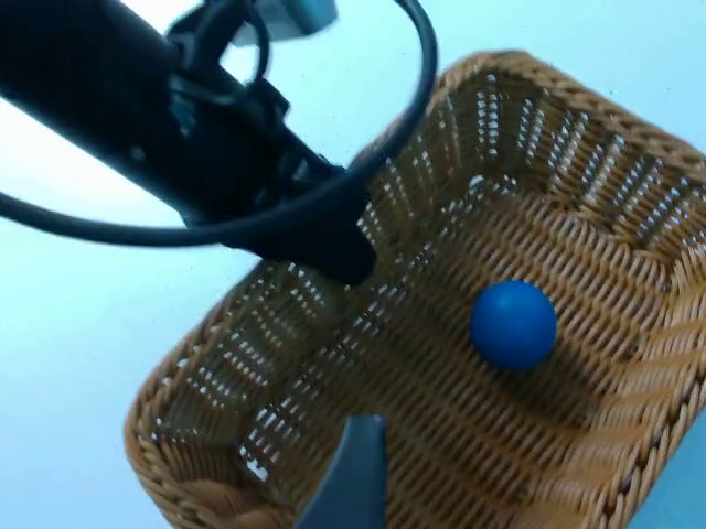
Would the basket at 531,181 get closer to the centre if the camera's view shifted left?
(1) no
(2) yes
Answer: 1
Which way should I slide the picture under the crop box to centre the blue ball, left or right?
(1) right
(2) left
Answer: 2
If this picture were projected onto a translucent screen, which side would the blue ball be on for someone watching from behind it: left or right?
(1) right
(2) left
Answer: 2
